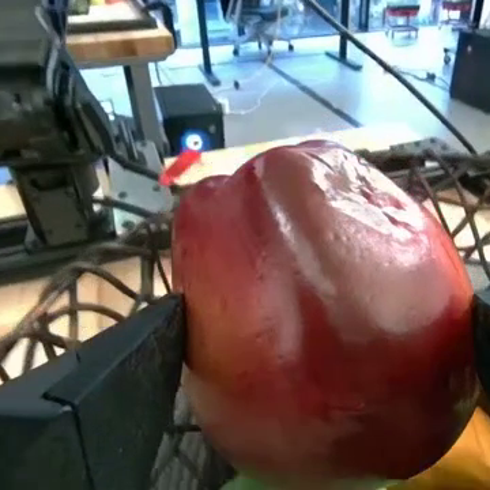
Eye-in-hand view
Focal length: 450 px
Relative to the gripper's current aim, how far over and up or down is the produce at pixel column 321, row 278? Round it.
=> left by 1 centimetre, up by 2 centimetres
